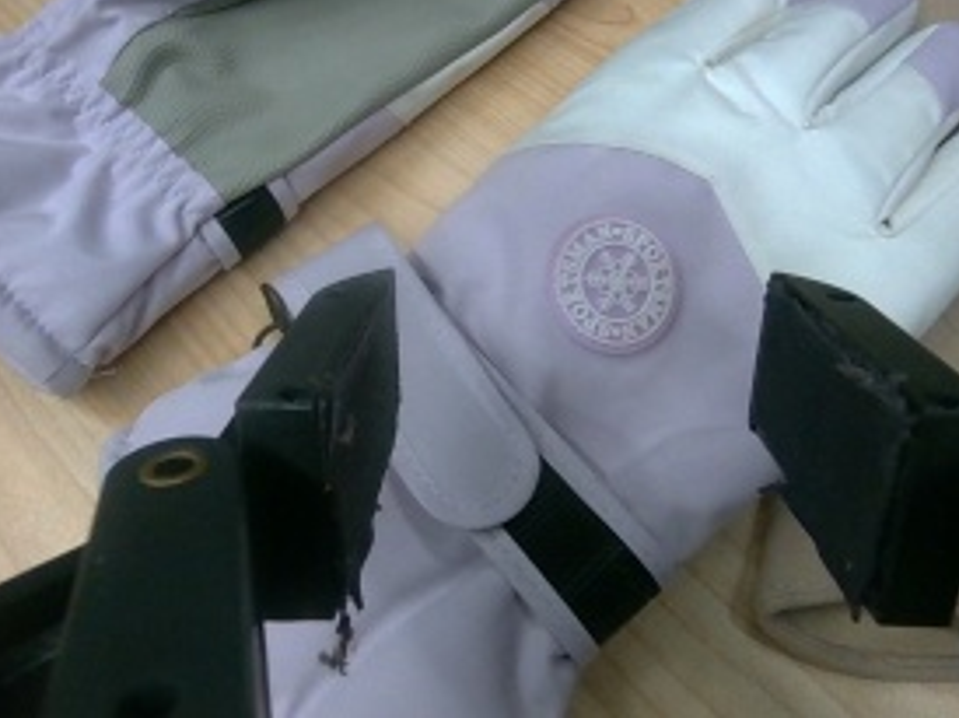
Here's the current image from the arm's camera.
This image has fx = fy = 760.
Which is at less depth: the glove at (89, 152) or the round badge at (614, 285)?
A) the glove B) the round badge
B)
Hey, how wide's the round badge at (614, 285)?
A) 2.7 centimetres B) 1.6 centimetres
A)
